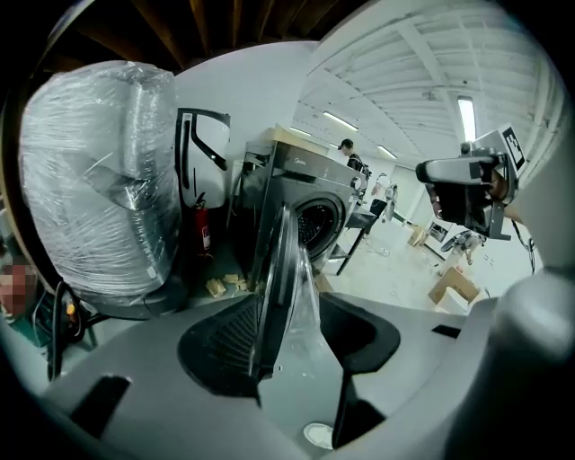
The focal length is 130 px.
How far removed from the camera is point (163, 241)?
17.60 inches

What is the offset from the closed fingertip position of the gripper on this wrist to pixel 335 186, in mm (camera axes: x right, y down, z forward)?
(212, -255, 497)

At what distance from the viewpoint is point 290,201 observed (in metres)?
0.546

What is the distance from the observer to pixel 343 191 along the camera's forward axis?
0.655 metres

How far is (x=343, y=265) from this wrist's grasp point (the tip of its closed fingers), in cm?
156.7

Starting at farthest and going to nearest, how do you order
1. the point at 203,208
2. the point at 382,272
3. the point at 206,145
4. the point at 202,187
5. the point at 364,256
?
the point at 364,256, the point at 382,272, the point at 202,187, the point at 206,145, the point at 203,208

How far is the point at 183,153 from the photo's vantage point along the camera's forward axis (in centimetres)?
78.5

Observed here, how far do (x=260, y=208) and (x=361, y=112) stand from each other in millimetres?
4112

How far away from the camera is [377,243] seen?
8.988ft

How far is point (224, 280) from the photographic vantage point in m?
0.810

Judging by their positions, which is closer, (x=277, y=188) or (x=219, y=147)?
(x=277, y=188)

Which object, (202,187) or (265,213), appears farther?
(202,187)

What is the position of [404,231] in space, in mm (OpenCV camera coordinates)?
(2573, 53, 2491)

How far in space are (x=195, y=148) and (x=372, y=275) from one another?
2.457 m

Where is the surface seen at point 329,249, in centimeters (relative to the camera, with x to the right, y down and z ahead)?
(27.7, 14.0, 90.7)

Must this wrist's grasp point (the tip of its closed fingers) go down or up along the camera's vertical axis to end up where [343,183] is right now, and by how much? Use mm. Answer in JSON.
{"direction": "up", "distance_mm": 277}

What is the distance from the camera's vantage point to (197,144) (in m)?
0.805

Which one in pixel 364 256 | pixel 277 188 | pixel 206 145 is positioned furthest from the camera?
pixel 364 256

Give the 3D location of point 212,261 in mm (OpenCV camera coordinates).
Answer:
(-557, 240, 900)

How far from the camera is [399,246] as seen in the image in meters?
2.695

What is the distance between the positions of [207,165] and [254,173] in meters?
0.625

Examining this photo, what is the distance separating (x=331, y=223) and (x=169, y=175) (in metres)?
0.889

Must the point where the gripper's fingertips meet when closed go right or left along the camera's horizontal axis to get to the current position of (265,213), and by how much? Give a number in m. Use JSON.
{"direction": "left", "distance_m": 0.101}

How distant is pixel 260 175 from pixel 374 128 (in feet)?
15.390

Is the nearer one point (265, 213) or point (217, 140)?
point (265, 213)

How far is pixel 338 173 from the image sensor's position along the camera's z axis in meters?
0.577

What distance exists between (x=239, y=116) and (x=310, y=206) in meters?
1.347
